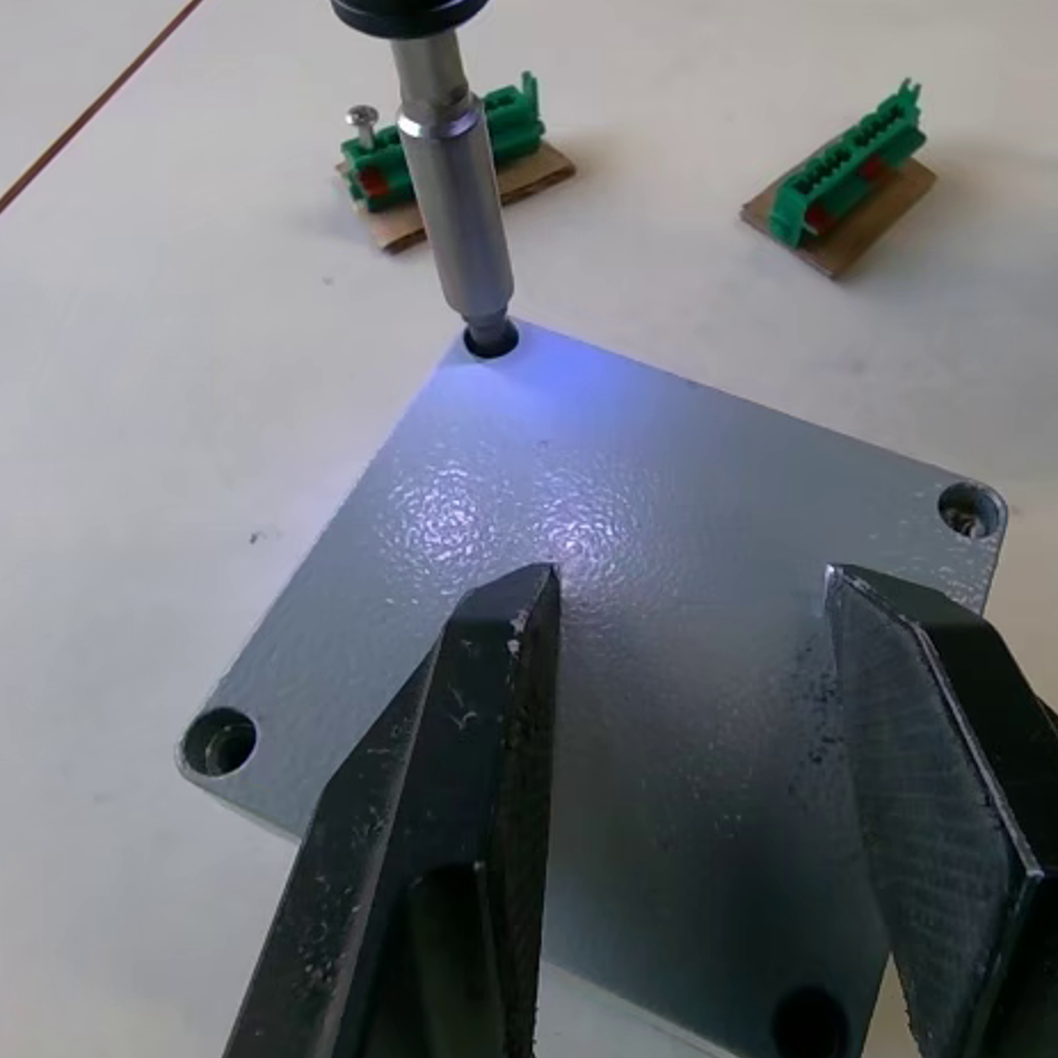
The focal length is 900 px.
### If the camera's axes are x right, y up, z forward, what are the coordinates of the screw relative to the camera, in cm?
(-5.4, 8.9, 19.5)

